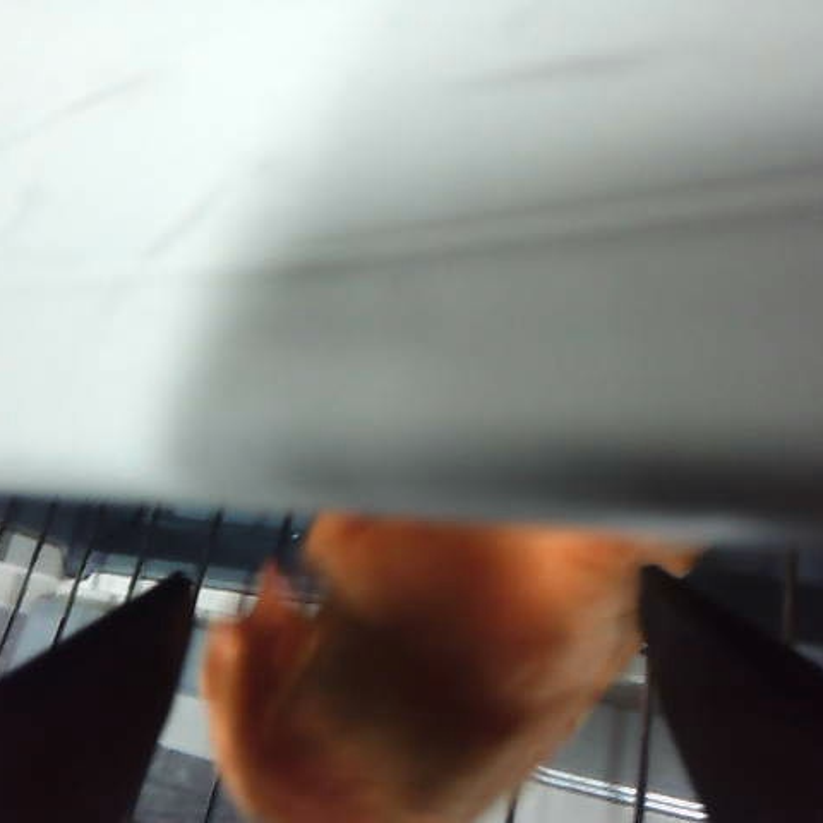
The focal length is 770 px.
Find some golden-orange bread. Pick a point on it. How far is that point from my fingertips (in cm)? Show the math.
Where the fingertips would meet: pixel (421, 594), depth ≈ 12.3 cm
Golden-orange bread: pixel (460, 647), depth ≈ 11.9 cm
Ahead = object depth − fingertip depth = 11.9 − 12.3 = -0.4 cm
Right of the fingertips ≈ 0.6 cm
Down from the fingertips ≈ 0.7 cm
Distance = √(ahead² + right² + down²) = √((-0.4)² + 0.6² + 0.7²) = 1.0 cm
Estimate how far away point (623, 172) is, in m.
0.071
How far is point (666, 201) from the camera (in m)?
0.070
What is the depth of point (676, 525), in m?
0.079
